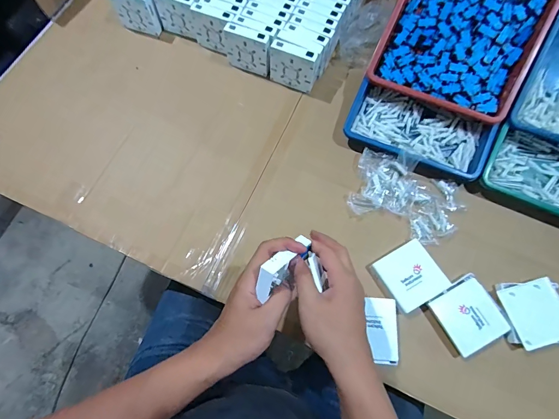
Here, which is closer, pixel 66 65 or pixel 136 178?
pixel 136 178

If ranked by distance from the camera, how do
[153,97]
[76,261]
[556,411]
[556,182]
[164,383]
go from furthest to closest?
[76,261] > [153,97] > [556,182] > [556,411] > [164,383]

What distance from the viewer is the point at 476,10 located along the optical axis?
0.56 m

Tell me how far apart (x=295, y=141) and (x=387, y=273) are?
0.927 ft

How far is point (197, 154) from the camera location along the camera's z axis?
0.61 meters

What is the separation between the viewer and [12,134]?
0.61 m

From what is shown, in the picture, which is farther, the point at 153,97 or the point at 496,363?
the point at 153,97

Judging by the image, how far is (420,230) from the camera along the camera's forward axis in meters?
0.55

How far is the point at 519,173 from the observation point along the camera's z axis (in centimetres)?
56.7

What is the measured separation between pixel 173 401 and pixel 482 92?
2.084ft

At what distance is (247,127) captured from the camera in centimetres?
62.9

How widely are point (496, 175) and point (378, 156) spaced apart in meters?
0.19

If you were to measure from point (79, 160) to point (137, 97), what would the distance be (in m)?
0.17

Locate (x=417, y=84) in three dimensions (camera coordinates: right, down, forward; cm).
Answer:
(23.6, -21.5, 57.9)

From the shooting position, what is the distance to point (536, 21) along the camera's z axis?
543mm

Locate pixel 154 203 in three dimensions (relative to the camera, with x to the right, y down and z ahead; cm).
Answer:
(-22.4, -1.0, 57.6)

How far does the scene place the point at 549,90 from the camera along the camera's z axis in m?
0.56

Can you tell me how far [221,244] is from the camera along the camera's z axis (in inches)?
21.57

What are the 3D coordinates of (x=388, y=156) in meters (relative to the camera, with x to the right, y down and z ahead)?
(0.187, -0.092, 0.579)

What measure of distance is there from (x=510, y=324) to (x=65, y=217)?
0.72 m

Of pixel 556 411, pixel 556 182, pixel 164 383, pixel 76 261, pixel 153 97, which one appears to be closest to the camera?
pixel 164 383

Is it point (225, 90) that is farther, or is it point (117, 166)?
point (225, 90)

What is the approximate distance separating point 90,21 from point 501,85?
811mm
